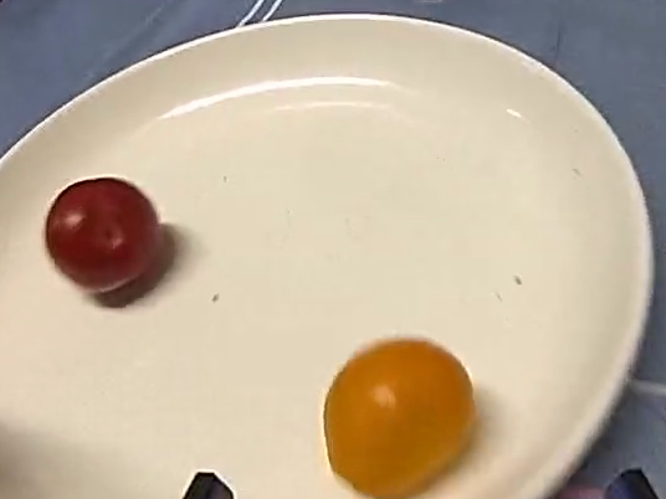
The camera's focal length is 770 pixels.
If you walked around to the far side and faced the camera, would the orange fruit at pixel (x=401, y=400) be on your right or left relative to the glossy red tomato-like fruit at pixel (x=104, y=231)?
left
Suppose the length of the white oval plate at pixel (x=353, y=180) minus the length of the glossy red tomato-like fruit at pixel (x=104, y=231) came out above zero. Must something have gone wrong?
no
In a smallest-to-largest lineup, would putting the glossy red tomato-like fruit at pixel (x=104, y=231) before the white oval plate at pixel (x=353, y=180) be a mistake?
no
For someone being photographed and looking back at this camera, is the glossy red tomato-like fruit at pixel (x=104, y=231) on their right or left?
right
